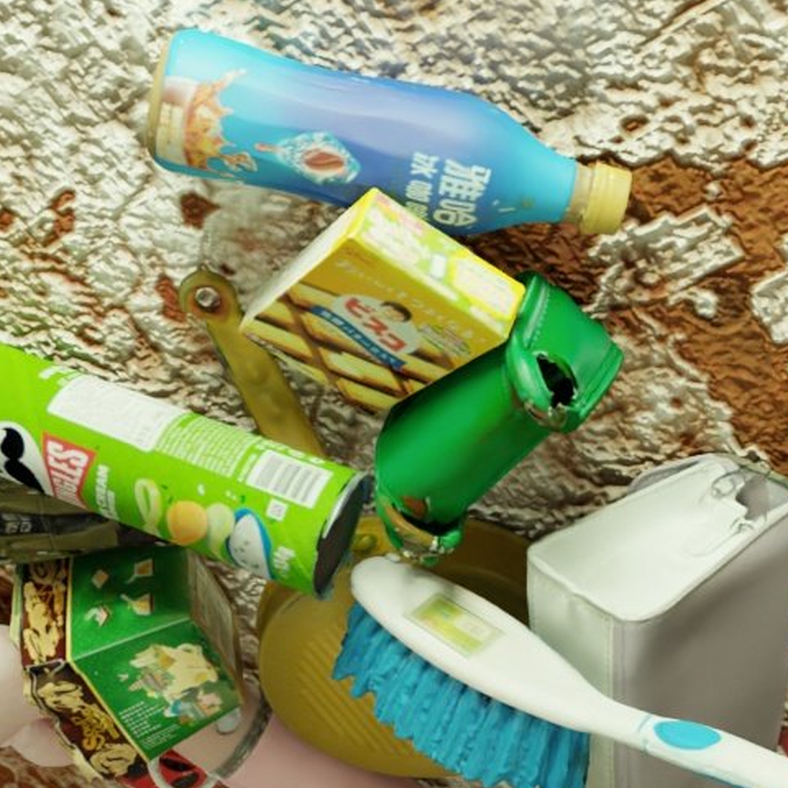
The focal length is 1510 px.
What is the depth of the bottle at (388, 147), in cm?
68.9
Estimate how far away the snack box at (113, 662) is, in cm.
88.9
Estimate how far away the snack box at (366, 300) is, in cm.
72.5
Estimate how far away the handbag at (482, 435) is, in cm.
74.2
